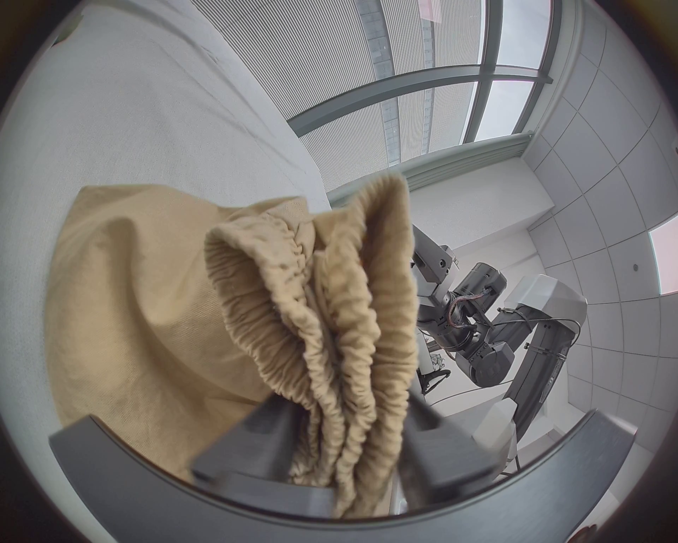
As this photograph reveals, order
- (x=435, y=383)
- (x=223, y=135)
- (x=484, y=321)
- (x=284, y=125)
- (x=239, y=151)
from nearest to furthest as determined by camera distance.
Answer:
(x=484, y=321)
(x=223, y=135)
(x=239, y=151)
(x=284, y=125)
(x=435, y=383)

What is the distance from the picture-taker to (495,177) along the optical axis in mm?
1553

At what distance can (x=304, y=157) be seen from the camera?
2.974 ft

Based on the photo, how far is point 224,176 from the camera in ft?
0.759

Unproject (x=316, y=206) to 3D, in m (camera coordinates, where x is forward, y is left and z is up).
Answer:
(0.741, 0.091, 0.274)

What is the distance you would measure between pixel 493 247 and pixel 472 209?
2.748 feet

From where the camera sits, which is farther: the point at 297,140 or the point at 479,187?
the point at 479,187

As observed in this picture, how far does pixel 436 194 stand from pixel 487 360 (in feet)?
6.514

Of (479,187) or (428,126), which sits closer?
(428,126)

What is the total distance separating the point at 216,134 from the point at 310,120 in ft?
3.355

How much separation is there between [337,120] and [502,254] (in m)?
2.500

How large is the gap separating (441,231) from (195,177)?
1.941m

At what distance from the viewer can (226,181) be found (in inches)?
9.27

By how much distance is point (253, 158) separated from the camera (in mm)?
334

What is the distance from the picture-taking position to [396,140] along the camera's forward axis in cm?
127.4

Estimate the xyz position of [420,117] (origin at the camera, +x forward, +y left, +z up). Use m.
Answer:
(1.085, -0.639, 1.203)

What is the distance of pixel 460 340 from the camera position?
210 millimetres

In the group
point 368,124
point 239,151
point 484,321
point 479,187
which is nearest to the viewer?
point 484,321

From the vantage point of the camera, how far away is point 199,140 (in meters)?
0.188

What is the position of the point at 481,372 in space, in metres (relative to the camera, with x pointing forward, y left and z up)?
(0.181, -0.186, -0.130)

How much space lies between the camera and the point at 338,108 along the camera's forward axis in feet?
2.948

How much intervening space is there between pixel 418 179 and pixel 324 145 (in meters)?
1.004

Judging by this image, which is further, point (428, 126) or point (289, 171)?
point (428, 126)
